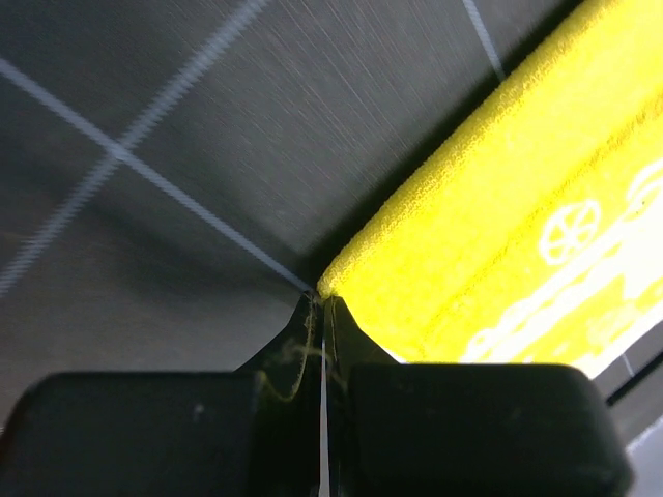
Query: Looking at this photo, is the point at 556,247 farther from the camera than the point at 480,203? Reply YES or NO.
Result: YES.
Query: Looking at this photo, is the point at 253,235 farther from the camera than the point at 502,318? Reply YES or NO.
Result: NO.
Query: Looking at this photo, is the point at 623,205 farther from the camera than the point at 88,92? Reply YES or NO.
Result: YES.
